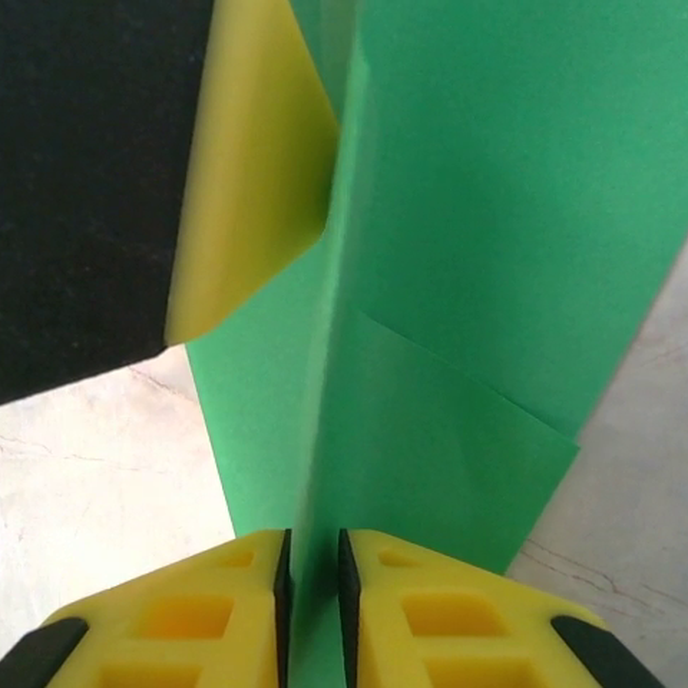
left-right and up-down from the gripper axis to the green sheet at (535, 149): Right: 3 centimetres, up: 6 centimetres.
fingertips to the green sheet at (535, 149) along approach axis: 2 centimetres.
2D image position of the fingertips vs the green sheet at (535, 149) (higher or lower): Lower.
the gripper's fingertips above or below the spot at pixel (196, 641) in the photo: Above.
